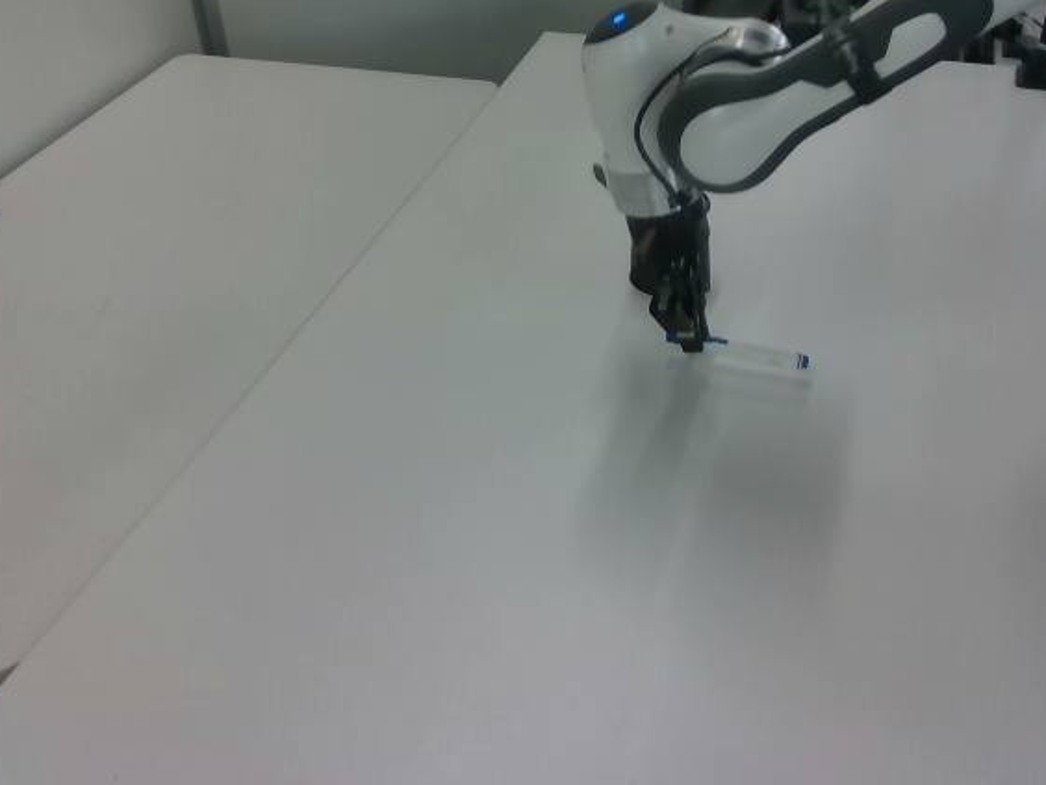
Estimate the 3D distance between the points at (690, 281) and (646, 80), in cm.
22.0
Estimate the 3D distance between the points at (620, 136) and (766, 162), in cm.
15.5
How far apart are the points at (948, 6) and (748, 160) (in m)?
0.18
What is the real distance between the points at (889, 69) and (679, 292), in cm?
31.9
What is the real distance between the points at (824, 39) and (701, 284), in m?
0.33
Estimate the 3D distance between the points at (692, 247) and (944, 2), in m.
0.33
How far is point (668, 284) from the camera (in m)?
1.08
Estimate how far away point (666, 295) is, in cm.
107.9
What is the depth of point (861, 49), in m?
0.83
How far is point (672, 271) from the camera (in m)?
1.08
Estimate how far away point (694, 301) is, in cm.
110.8
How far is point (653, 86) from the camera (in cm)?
96.7
